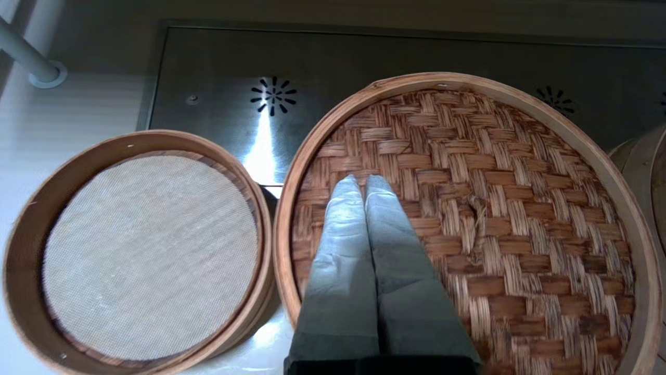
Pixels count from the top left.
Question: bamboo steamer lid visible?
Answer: yes

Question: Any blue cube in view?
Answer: no

